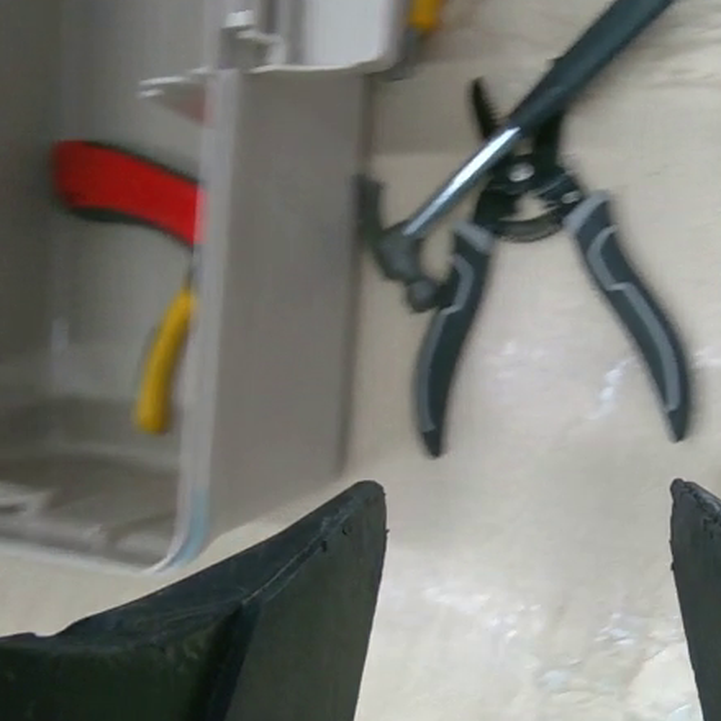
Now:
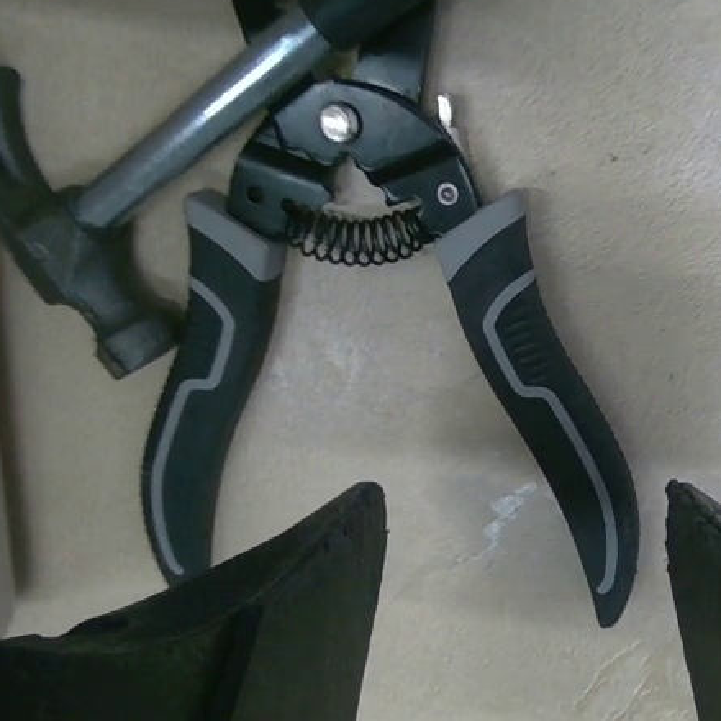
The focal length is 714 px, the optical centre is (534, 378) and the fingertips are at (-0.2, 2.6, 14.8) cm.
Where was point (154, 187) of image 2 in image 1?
[436, 216]
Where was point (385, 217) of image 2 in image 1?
[542, 215]
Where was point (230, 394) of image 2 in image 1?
[464, 314]
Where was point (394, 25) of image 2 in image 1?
[546, 125]
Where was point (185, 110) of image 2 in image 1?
[453, 177]
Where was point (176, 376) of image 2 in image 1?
[439, 309]
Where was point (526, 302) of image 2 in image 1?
[611, 240]
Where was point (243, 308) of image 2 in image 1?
[473, 267]
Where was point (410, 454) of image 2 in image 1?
[558, 347]
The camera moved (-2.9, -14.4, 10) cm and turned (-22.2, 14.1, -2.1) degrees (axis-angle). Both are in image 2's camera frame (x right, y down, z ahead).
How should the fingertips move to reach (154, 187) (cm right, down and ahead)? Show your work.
In image 1: (436, 216)
Lens distortion: small
Without the rotation = (436, 216) rotated by (22.2, -14.1, 2.1) degrees = (218, -160)
Shift in y = -160 - 187 = -347 px
Pixels from centre = -160 - 378 = -538 px
Depth = (focal length * move down - pixels from centre * move ahead) / shift = (714 * (-14.4) - (-538) * 10) / (-347) = (-10281.6 - (-5380)) / (-347) = -4901.6 / (-347) = 14.1 cm
Right of the camera = (x - centre x) * depth / focal length = (154 - 534) * 14.1 / 714 = -7.5 cm
Down from the camera = (y - centre y) * depth / focal length = (187 - 378) * 14.1 / 714 = -3.8 cm
From the fingertips = (right, down, depth) - fingertips = (-7.5, -3.8, 14.1) - (-0.2, 2.6, 14.8) = (-7.3, -6.4, -0.7) cm
Between the fingers? no
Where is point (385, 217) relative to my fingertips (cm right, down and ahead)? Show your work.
In image 1: (542, 215)
Lens distortion: small
Without the rotation = (542, 215) rotated by (22.2, -14.1, 2.1) degrees = (358, -139)
Shift in y = -139 - 217 = -356 px
Pixels from centre = -139 - 378 = -517 px
Depth = (focal length * move down - pixels from centre * move ahead) / shift = (714 * (-14.4) - (-517) * 10) / (-356) = (-10281.6 - (-5170)) / (-356) = -5111.6 / (-356) = 14.4 cm
Right of the camera = (x - centre x) * depth / focal length = (385 - 534) * 14.4 / 714 = -3.0 cm
Down from the camera = (y - centre y) * depth / focal length = (217 - 378) * 14.4 / 714 = -3.2 cm
From the fingertips = (right, down, depth) - fingertips = (-3.0, -3.2, 14.4) - (-0.2, 2.6, 14.8) = (-2.8, -5.8, -0.4) cm
Between the fingers? no
